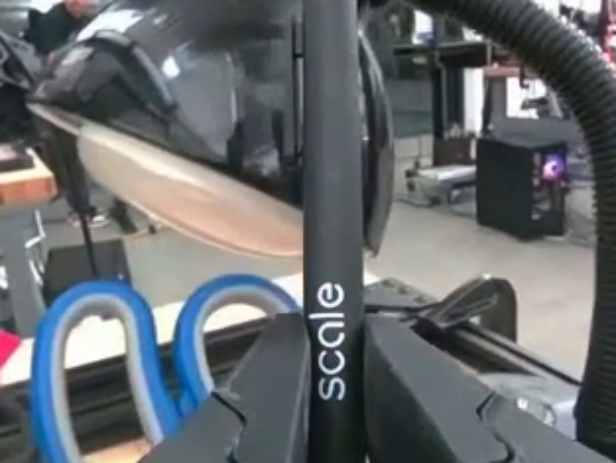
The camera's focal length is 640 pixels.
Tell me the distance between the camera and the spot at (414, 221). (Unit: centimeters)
373.3 centimeters
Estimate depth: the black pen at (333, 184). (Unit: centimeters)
10.6 centimeters
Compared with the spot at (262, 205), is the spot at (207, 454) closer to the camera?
yep
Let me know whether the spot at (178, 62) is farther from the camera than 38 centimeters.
nope
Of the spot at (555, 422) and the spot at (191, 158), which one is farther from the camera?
the spot at (555, 422)
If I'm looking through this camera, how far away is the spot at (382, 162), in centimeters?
20.3 centimeters
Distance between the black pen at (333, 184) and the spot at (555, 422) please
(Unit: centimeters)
24.0 centimeters
